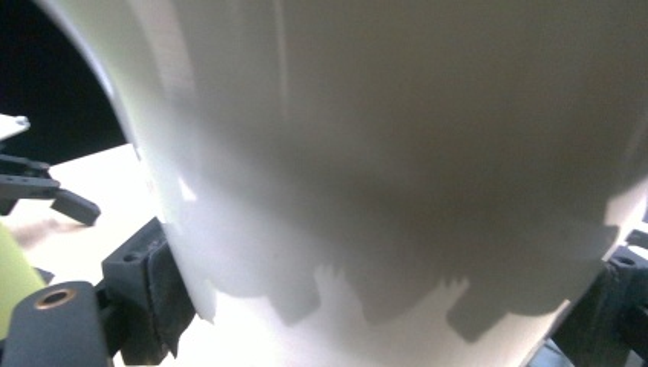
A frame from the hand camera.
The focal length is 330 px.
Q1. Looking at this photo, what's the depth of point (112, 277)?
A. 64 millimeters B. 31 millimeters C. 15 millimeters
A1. A

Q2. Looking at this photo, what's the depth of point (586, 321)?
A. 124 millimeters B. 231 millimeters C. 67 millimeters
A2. C

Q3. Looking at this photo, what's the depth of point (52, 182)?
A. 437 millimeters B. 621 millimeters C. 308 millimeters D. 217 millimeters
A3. C

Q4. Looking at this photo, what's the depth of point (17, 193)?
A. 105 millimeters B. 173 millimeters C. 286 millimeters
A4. C

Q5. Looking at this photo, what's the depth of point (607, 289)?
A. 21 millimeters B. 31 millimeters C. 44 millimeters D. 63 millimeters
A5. D

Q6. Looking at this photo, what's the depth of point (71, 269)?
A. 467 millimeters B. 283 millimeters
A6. B

